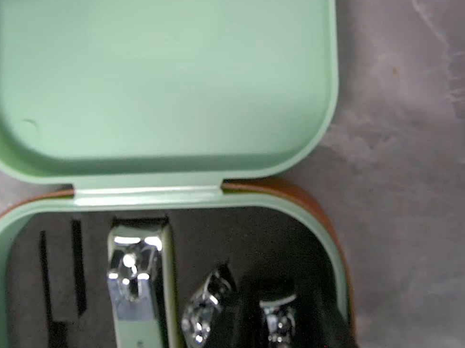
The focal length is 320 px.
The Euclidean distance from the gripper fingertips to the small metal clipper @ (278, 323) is 0.007 m.
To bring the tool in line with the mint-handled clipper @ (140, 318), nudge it left.
